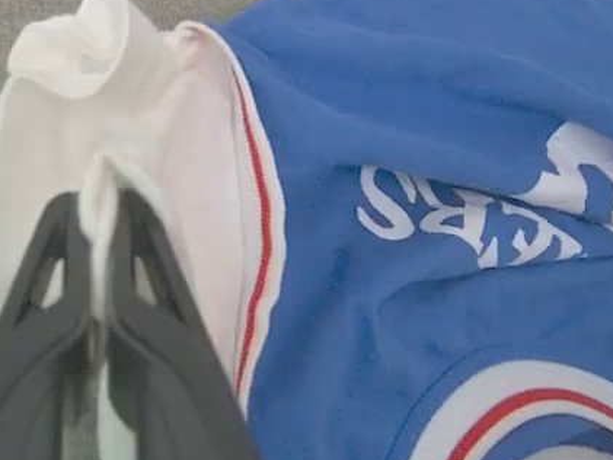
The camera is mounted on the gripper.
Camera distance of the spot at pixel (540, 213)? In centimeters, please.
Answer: Approximately 29.8 centimeters.
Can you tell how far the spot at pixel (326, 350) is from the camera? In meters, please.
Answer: Close to 0.216 meters.
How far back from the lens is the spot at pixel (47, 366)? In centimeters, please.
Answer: That's 7.1 centimeters.
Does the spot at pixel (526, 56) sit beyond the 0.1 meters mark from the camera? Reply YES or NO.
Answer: YES
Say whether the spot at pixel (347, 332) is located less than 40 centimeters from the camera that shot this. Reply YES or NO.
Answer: YES
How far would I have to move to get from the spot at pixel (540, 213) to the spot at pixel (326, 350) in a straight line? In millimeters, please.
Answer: It comes to 123 millimeters.
